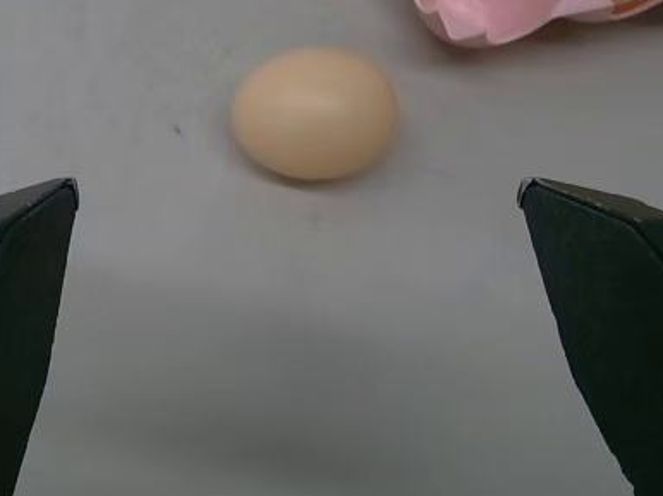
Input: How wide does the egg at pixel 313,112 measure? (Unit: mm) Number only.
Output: 47
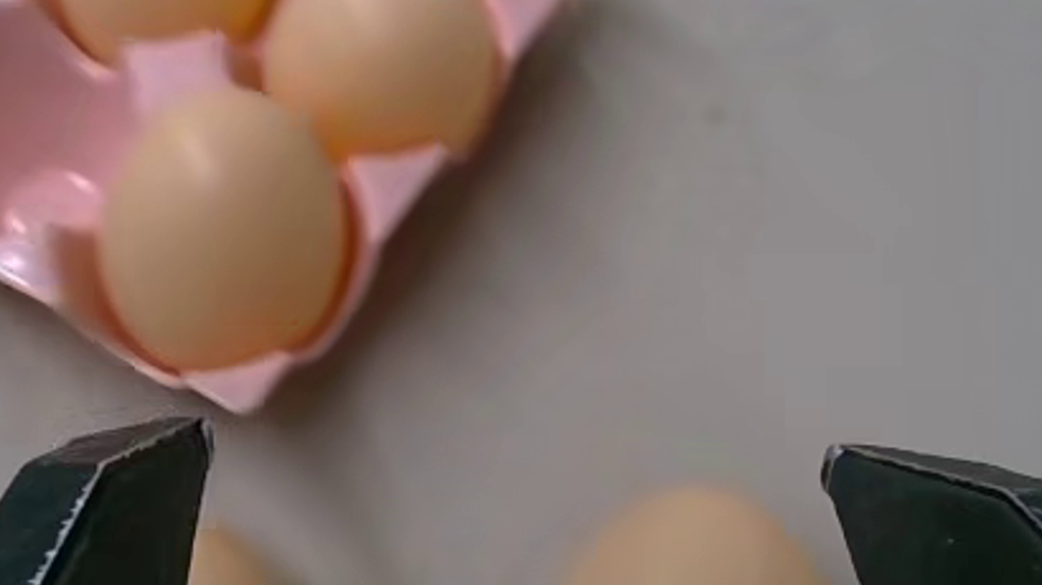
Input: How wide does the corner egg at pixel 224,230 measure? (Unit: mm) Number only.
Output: 40
